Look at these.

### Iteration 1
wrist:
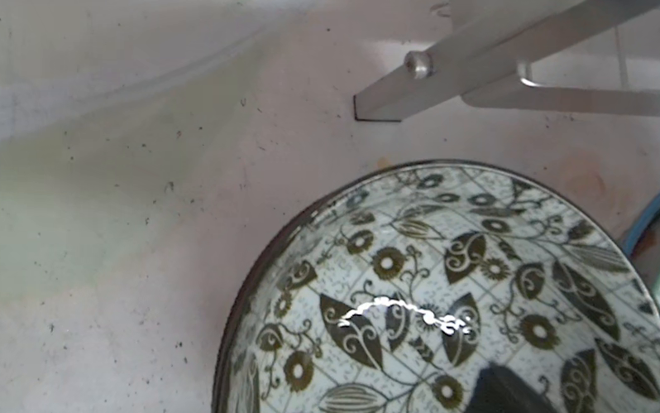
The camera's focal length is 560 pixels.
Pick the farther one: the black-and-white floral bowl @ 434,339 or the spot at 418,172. The black-and-white floral bowl @ 434,339

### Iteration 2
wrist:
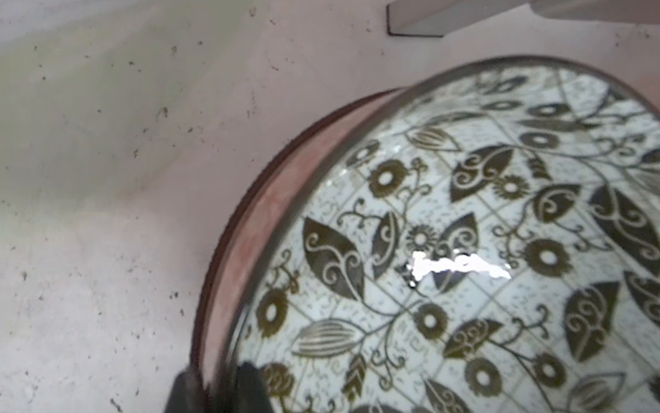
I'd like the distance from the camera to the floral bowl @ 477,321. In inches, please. Approx. 6.5 inches
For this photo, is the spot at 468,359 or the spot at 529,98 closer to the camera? The spot at 529,98

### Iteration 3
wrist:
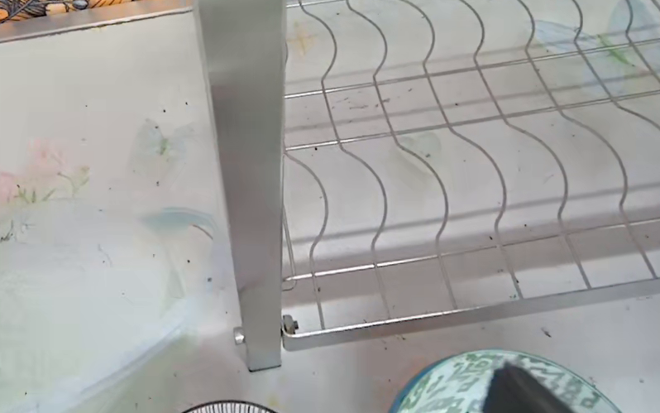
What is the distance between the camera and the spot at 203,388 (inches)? Approx. 14.2 inches
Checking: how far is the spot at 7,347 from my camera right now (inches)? Approx. 13.9 inches
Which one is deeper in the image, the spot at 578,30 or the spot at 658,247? The spot at 578,30
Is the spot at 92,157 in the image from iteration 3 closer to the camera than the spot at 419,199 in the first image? No
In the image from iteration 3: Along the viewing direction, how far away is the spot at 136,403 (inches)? Approx. 13.8 inches
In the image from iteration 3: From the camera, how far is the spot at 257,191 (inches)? Approx. 7.0 inches
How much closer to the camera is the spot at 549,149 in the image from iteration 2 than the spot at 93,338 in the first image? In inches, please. 1.8 inches
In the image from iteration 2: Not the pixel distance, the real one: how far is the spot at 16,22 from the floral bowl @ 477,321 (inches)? Approx. 6.0 inches
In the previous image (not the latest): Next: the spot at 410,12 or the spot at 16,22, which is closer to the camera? The spot at 16,22
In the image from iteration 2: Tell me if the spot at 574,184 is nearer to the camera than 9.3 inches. Yes
